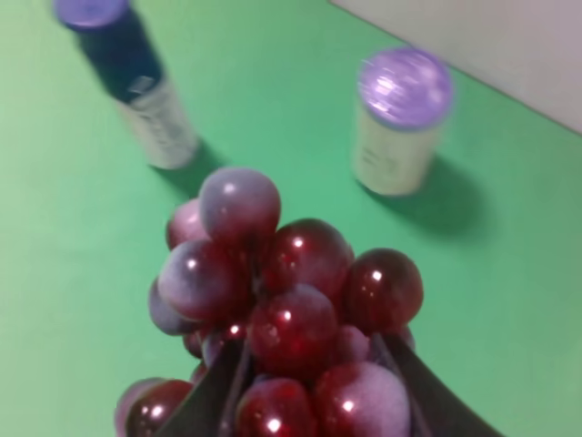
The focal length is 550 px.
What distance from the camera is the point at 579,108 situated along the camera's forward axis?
456 millimetres

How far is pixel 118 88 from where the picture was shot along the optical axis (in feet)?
1.19

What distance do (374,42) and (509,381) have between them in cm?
32.4

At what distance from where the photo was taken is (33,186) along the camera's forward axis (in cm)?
46.6

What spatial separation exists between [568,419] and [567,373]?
1.25 inches

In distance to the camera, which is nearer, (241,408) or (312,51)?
(241,408)

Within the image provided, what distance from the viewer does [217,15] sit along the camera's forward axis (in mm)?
547

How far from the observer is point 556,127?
1.582 feet

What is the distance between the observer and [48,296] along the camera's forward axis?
1.396 feet

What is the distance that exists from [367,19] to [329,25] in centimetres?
3.7

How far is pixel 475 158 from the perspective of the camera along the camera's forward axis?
0.47 metres

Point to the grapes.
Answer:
[286,319]

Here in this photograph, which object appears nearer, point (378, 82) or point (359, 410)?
point (359, 410)

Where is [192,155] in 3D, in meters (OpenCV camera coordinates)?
(-0.083, -0.057, 0.468)

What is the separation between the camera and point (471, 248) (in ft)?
1.44

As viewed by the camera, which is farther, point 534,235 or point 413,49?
point 534,235

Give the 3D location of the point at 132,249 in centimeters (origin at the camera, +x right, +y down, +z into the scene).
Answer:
(-12.6, 2.2, 44.1)

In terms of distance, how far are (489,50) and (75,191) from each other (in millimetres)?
370
